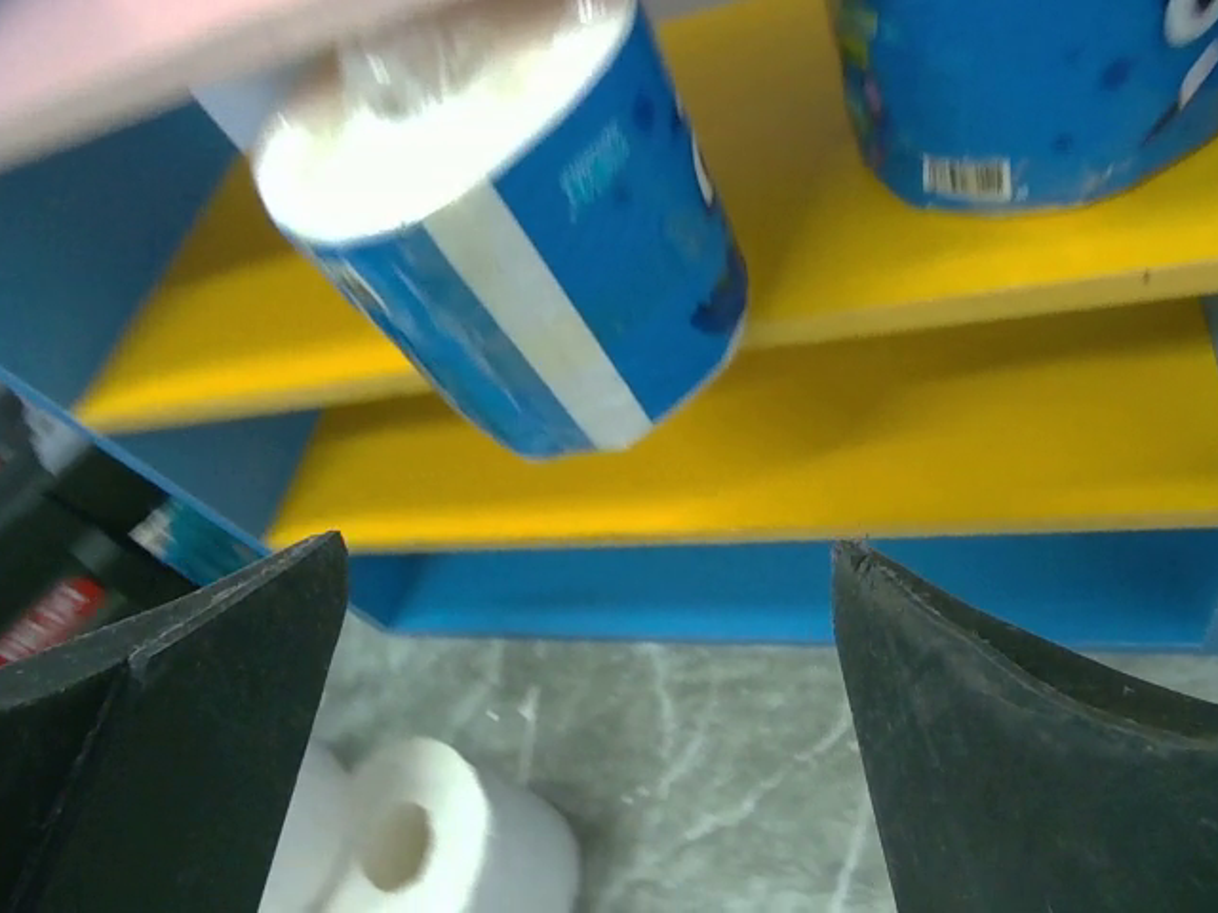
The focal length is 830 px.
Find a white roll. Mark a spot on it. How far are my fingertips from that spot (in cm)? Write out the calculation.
Where the fingertips would meet: at (582, 556), depth ≈ 14.9 cm
White roll: at (461, 845), depth ≈ 38.4 cm
Forward = object depth − fingertip depth = 38.4 − 14.9 = 23.5 cm
Right of the fingertips ≈ -6.6 cm
Down from the fingertips ≈ 16.5 cm
Straight-line distance = √(forward² + right² + down²) = √(23.5² + (-6.6)² + 16.5²) = 29.5 cm
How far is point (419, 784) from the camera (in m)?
0.411
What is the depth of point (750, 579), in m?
0.507
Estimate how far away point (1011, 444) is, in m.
0.346
